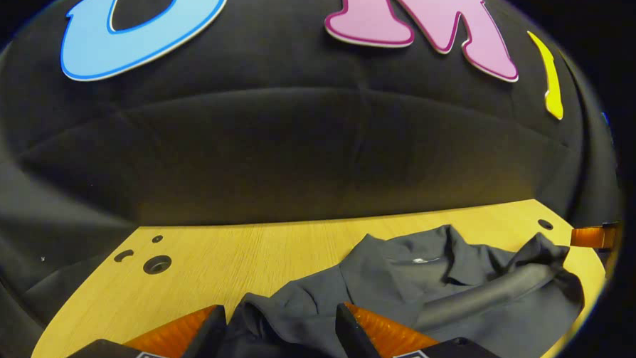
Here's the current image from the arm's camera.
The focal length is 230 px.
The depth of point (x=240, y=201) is 35 centimeters.
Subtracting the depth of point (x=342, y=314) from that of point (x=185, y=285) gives 12 centimeters.
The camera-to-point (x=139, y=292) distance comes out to 21 centimeters.
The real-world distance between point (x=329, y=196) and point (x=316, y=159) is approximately 8 centimeters.
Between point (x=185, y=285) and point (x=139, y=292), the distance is 8 centimeters.
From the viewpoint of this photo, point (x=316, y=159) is 32 centimeters away.
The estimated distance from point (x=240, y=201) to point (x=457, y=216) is 42 centimeters.
